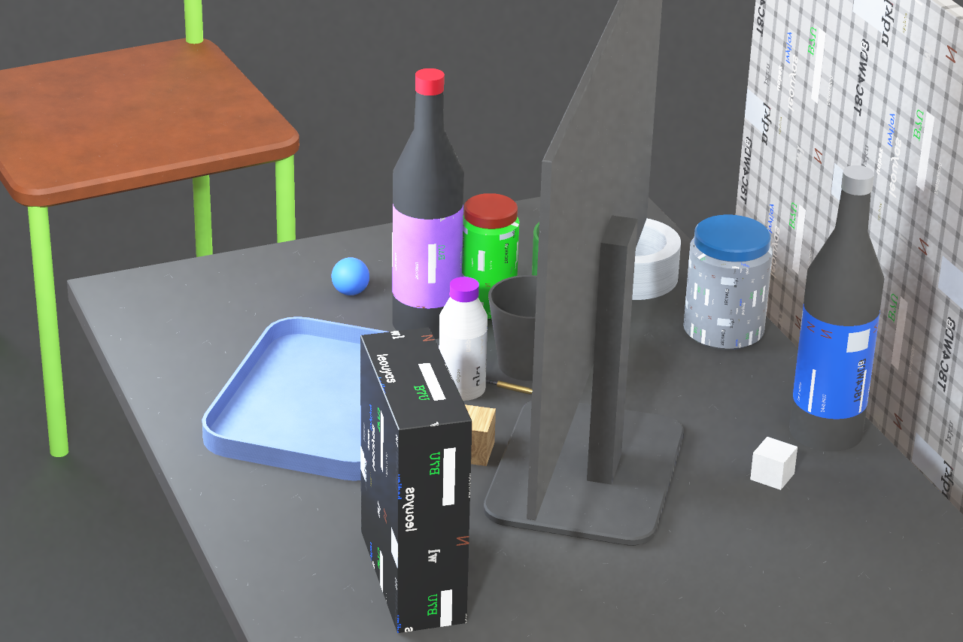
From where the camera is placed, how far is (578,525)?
7.090 feet

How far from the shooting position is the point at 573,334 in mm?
2009

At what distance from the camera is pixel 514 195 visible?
4184 millimetres

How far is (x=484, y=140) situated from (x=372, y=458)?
2374 mm

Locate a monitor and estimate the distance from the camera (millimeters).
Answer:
(592, 312), 2107 millimeters

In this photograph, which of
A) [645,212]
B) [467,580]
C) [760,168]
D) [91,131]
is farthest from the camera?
[91,131]

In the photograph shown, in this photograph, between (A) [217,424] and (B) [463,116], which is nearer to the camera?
(A) [217,424]

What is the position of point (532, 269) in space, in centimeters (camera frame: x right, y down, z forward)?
(5.6, -5.7, 249.5)

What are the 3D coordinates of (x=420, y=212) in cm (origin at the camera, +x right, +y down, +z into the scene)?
(-6.5, -11.5, 238.1)

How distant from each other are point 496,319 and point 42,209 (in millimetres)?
1070

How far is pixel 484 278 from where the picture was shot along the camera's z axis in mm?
2466

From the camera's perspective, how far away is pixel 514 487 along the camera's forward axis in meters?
2.212

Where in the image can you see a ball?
(350, 276)

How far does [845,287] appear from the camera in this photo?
219.9 centimetres

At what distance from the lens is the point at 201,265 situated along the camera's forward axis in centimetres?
258.8

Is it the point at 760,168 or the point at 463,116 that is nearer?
the point at 760,168

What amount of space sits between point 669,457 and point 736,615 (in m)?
0.242

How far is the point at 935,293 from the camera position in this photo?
248.4 cm

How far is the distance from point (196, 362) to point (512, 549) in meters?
0.463
